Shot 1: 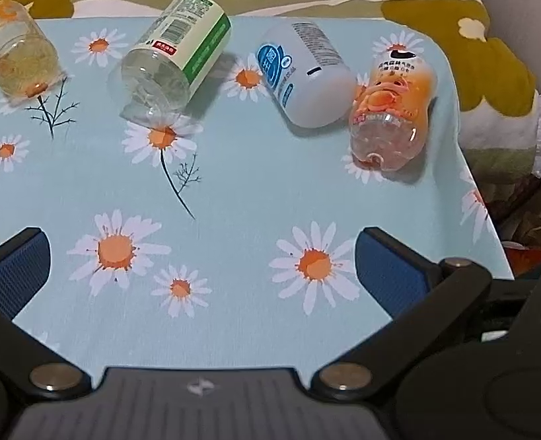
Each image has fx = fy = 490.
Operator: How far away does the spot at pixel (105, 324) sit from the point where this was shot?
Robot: Approx. 11.7 inches.
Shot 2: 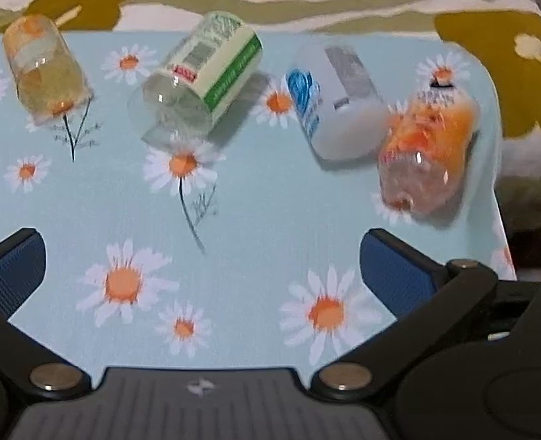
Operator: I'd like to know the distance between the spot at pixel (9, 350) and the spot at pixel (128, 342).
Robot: Approx. 9.8 inches.
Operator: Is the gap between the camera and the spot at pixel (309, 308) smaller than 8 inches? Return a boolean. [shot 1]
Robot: False
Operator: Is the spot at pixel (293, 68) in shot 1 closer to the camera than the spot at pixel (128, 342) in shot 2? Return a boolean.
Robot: False
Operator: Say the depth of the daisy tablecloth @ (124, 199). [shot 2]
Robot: Approx. 13.8 inches.
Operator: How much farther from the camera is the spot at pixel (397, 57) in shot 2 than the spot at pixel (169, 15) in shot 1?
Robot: 2.4 inches.
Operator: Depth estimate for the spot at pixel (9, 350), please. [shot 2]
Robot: Approx. 2.5 inches.
